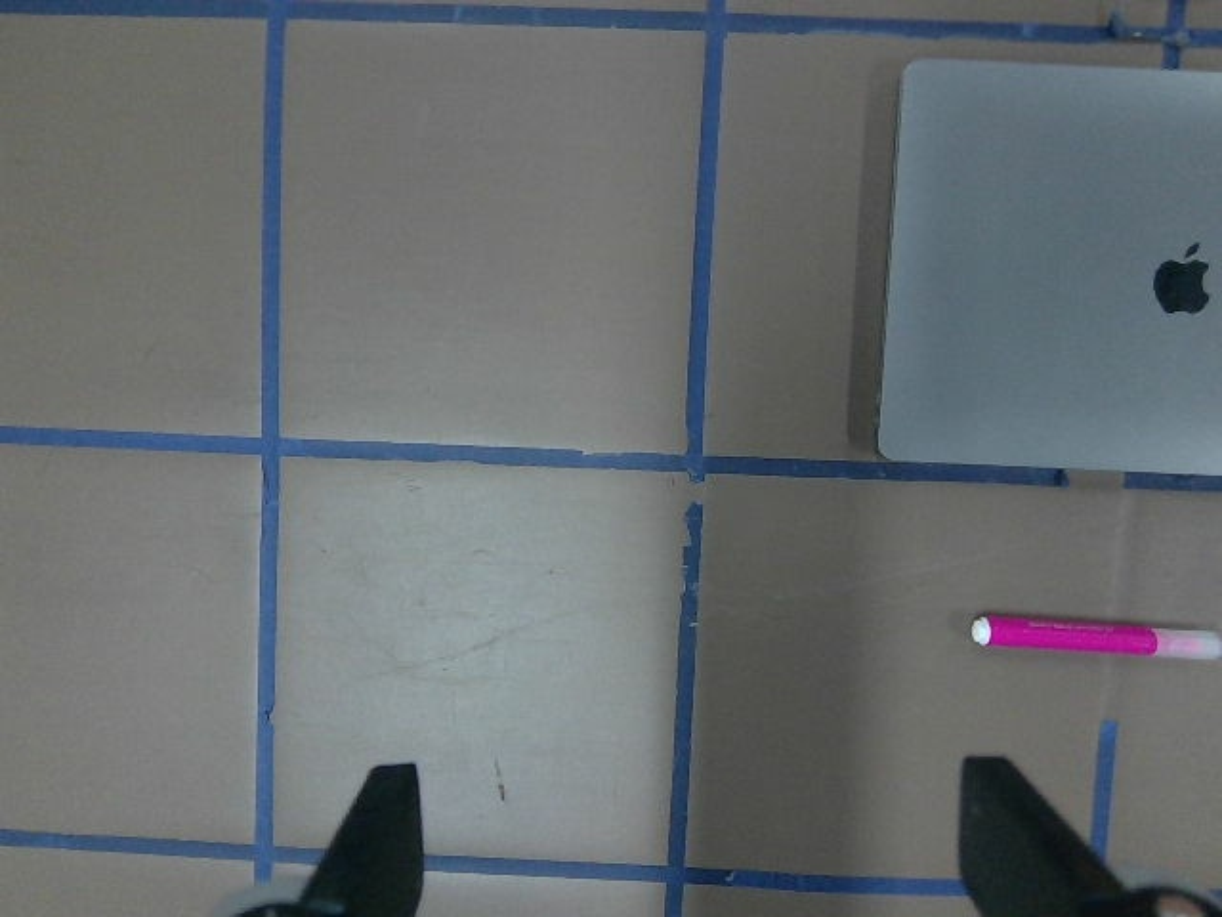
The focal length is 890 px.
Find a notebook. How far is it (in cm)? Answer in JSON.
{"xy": [1054, 325], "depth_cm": 47.5}
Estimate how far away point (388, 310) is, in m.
0.494
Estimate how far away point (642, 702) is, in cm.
50.6
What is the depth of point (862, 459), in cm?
49.1
